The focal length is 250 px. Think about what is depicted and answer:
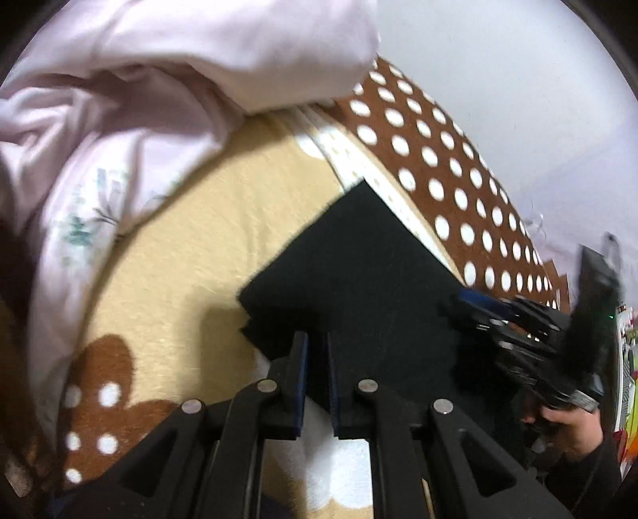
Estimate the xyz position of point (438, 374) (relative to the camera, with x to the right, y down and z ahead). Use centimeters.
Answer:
(11.5, 9.3, 19.5)

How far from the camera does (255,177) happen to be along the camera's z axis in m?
0.193

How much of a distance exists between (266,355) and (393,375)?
0.345ft

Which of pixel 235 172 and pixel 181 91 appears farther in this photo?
pixel 235 172

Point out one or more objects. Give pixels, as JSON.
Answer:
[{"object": "pink quilt", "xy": [160, 80]}]

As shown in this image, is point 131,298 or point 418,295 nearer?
point 131,298

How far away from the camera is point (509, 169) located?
0.682 meters

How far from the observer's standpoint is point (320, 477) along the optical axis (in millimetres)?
142

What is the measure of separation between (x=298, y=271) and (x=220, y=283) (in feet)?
0.188

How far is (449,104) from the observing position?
2.274 feet

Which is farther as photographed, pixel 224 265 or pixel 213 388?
pixel 224 265

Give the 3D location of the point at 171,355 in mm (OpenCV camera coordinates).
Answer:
(-95, 54, 136)

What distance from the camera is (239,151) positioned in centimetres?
19.3

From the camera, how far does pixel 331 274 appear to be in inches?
7.45

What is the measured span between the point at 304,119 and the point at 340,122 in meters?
0.043

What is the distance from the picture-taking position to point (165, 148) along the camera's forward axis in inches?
5.31

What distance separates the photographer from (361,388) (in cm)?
7.6

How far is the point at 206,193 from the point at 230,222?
3.4cm
